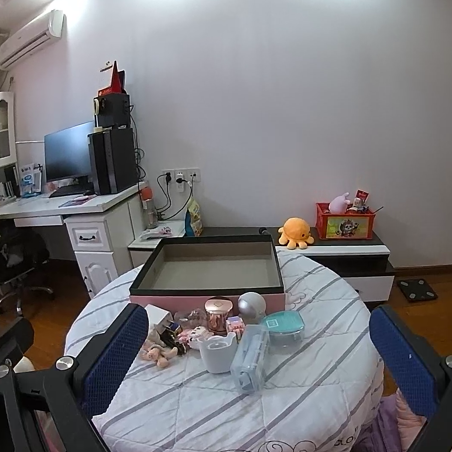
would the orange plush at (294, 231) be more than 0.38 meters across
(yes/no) no
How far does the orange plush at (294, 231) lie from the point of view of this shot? 1.39 meters from the camera.
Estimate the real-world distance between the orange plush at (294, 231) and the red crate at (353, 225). My estimate is 0.36 meters.
